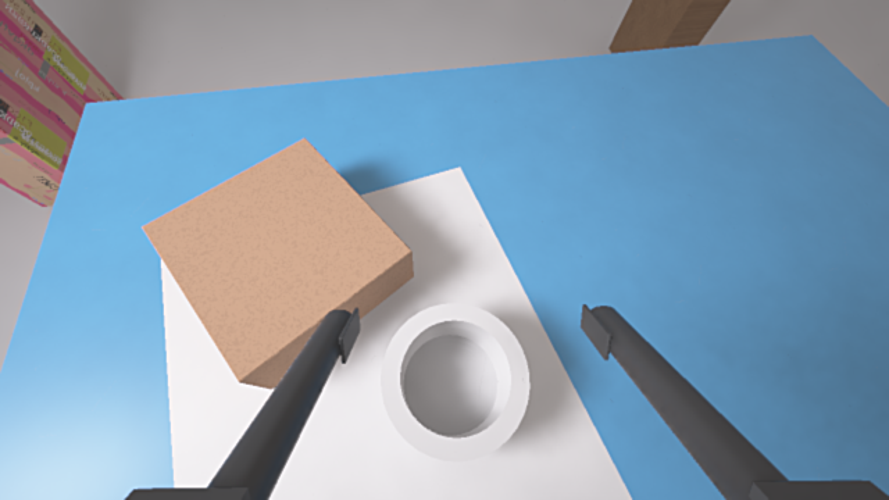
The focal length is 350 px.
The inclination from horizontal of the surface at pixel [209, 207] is 0°.
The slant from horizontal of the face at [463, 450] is 0°.
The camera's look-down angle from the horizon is 64°.
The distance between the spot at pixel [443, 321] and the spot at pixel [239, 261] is 15.8 cm.
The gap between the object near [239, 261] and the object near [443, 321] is 3.8 cm.
